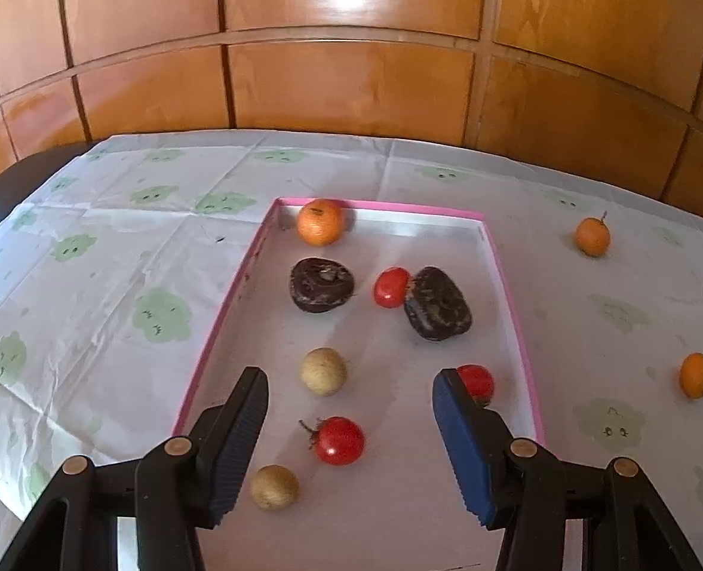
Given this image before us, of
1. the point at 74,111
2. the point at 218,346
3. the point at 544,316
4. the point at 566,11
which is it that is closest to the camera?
the point at 218,346

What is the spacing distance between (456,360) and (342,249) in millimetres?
134

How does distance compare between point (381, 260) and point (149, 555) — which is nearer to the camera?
point (149, 555)

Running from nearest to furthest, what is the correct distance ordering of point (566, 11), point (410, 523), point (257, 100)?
point (410, 523) → point (566, 11) → point (257, 100)

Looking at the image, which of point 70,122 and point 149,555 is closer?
point 149,555

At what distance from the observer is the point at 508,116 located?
46.2 cm

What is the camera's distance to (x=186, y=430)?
170 mm

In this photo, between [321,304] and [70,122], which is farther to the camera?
[70,122]

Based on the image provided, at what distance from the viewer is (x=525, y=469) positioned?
0.07 m

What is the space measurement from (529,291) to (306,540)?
25.4cm

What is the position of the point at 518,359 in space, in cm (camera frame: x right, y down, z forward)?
(10.3, 4.6, 20.7)

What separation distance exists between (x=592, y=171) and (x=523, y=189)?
194 millimetres

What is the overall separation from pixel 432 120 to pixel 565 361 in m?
0.40

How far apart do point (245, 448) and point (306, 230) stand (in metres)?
0.22

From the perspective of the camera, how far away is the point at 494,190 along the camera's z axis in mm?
406

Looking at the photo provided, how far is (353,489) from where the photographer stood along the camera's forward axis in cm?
17.2

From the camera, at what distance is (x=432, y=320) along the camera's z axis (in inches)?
8.80

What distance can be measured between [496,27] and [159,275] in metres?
0.50

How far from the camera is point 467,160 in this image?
1.504 feet

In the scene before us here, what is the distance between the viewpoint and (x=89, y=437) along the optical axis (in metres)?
0.18

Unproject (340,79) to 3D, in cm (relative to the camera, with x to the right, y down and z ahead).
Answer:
(-1.5, -29.8, 47.1)

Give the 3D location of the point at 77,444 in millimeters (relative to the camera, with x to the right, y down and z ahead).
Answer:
(-177, 105, 172)

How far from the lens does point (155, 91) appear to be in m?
0.52
